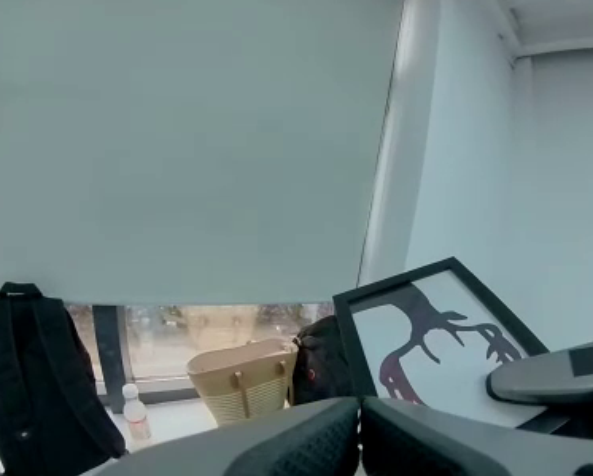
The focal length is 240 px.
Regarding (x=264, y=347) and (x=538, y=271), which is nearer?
(x=264, y=347)

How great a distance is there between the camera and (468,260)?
3.411 feet

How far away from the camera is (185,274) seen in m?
0.73

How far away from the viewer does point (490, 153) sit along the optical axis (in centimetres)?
108.5

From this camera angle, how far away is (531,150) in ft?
3.81

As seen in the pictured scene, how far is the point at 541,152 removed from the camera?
43.68 inches

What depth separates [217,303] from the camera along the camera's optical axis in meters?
0.78

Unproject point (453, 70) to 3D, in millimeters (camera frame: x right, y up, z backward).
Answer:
(670, 822, -884)

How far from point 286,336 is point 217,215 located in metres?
0.76

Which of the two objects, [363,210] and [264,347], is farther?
[363,210]

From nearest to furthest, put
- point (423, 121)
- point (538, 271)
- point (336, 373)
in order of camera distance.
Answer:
point (336, 373) < point (423, 121) < point (538, 271)

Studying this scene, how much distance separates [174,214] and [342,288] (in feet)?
2.22

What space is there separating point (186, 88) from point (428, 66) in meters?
0.94

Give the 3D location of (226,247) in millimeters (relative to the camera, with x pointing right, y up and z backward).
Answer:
(-222, -27, -783)

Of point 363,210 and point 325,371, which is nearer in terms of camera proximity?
point 325,371

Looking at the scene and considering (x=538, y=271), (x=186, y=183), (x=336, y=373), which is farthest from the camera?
(x=538, y=271)

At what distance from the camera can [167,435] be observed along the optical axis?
0.62 metres

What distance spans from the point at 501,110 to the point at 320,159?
4.376 feet

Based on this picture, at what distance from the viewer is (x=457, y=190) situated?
3.091 ft

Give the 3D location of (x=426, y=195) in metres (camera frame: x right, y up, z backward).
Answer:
(0.495, 0.183, -0.851)

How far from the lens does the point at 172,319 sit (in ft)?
3.29

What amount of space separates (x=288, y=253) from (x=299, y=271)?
80 millimetres

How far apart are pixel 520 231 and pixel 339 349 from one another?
149.0 centimetres
